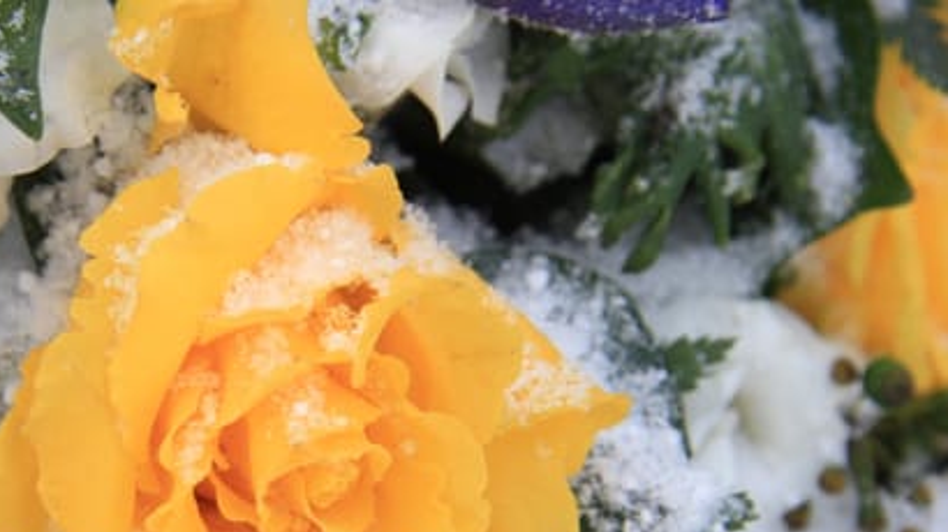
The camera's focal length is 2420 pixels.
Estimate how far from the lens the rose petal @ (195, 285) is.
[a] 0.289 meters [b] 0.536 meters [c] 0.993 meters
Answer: a
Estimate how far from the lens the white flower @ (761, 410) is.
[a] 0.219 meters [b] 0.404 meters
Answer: b
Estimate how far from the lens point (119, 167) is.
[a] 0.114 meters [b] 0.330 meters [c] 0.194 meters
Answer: b
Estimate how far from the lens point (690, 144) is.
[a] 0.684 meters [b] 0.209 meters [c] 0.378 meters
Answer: c
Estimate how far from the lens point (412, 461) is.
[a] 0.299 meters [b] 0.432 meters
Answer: a
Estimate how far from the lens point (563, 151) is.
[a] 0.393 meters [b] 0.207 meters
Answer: a
